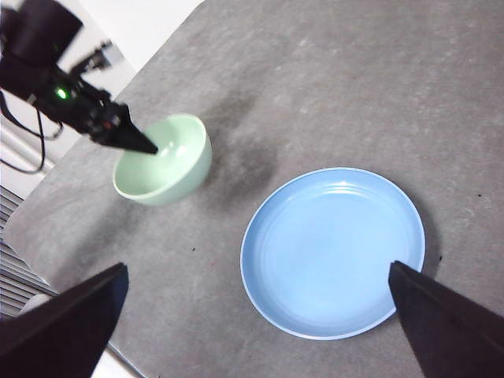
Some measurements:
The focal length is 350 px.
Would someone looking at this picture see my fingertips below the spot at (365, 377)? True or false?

False

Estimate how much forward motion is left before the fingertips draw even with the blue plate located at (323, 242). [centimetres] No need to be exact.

Around 25cm

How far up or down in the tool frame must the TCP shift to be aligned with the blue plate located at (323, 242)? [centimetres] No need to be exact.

Down by 13cm

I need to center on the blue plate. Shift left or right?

Right

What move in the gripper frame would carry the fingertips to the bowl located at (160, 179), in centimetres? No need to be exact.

Left by 14cm, down by 10cm and forward by 37cm

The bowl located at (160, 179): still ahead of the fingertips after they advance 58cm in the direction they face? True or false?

False

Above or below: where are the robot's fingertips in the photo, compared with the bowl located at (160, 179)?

Below

